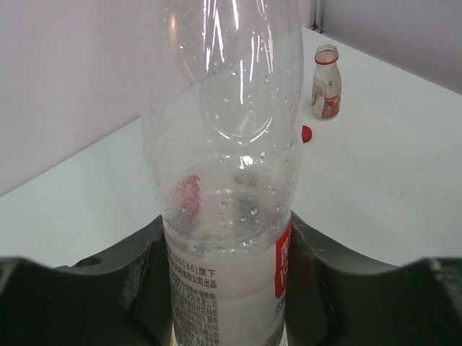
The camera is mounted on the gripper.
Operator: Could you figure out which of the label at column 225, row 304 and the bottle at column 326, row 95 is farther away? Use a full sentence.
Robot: Checking the label at column 225, row 304 against the bottle at column 326, row 95, the farther from the camera turns out to be the bottle.
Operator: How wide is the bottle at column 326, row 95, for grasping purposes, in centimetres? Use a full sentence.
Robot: The width across the bottle at column 326, row 95 works out to 5.2 cm.
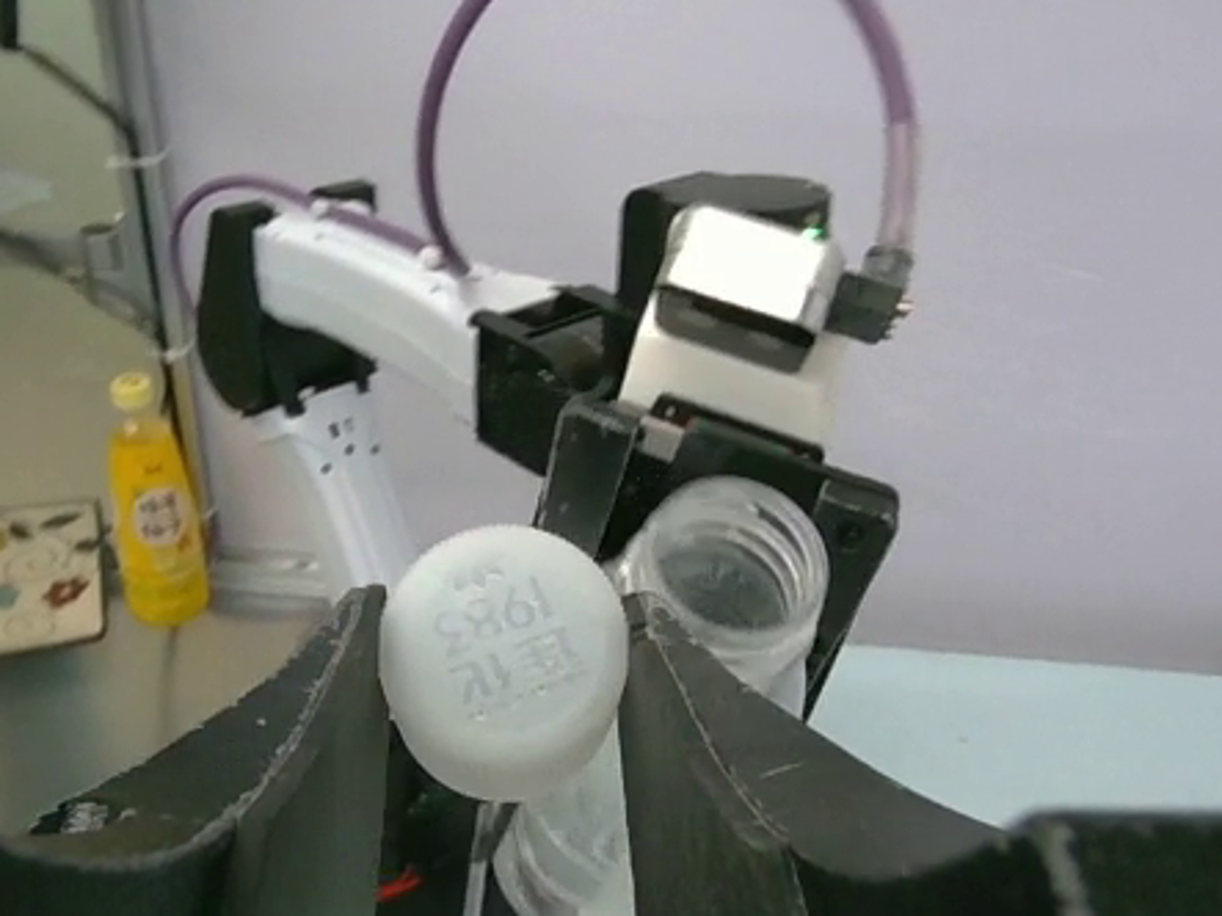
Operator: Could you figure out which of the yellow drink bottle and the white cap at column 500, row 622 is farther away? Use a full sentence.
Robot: Checking the yellow drink bottle against the white cap at column 500, row 622, the farther from the camera turns out to be the yellow drink bottle.
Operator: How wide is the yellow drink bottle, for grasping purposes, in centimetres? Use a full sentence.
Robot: The width across the yellow drink bottle works out to 5.9 cm.
